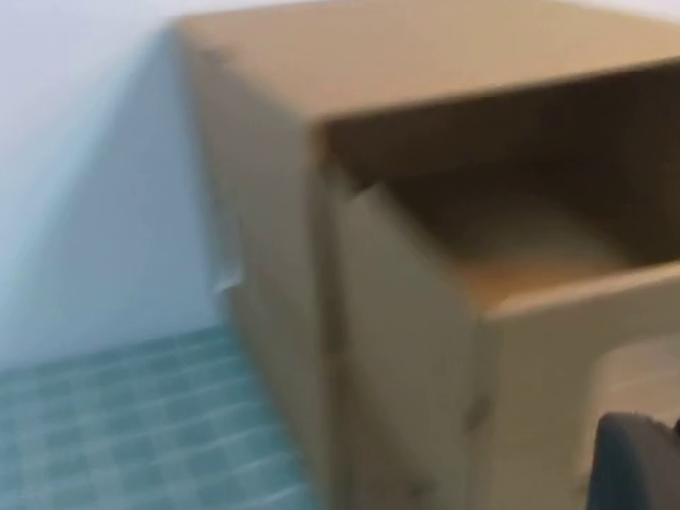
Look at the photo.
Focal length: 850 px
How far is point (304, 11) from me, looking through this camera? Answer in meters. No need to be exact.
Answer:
The camera is 0.69 m from point (304, 11).
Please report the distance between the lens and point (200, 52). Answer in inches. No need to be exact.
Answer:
24 in, roughly.
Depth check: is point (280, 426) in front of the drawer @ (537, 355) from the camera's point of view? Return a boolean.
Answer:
False
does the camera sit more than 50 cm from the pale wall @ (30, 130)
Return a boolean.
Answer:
True
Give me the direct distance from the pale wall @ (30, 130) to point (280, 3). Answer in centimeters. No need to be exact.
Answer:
Just about 23 cm.
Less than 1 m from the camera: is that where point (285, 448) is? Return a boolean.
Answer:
True
